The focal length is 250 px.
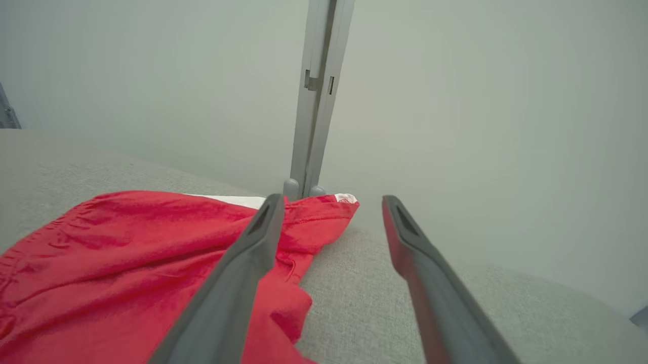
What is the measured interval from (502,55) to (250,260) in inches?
21.49

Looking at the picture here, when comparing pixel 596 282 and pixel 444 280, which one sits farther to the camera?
pixel 596 282

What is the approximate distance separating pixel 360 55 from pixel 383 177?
265 millimetres

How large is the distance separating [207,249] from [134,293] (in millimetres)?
60

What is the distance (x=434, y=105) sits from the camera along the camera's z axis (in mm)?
491

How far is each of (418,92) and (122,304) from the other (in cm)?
52.5

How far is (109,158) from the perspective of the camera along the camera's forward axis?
383mm

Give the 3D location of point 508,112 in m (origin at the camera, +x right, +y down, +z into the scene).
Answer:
(0.351, -0.130, 0.467)

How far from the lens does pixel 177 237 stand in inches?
8.20

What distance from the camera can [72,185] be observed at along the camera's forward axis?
300 mm

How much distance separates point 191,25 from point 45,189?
16.64 inches

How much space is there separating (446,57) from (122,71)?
0.75 metres

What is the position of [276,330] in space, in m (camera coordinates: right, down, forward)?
(-0.027, 0.085, 0.142)

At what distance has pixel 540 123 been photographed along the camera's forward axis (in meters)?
0.46

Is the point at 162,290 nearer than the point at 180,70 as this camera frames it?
Yes

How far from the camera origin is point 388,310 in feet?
0.75

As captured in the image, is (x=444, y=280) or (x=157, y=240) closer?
(x=444, y=280)

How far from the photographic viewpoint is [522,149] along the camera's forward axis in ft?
1.60

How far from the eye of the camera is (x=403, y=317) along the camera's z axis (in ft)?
0.74

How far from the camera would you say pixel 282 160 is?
2.053ft

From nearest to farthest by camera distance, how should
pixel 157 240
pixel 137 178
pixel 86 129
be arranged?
pixel 157 240 → pixel 137 178 → pixel 86 129

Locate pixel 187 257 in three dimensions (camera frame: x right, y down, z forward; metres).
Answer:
(-0.116, 0.064, 0.211)

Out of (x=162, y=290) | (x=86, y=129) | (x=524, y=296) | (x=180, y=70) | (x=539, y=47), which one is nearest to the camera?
(x=162, y=290)
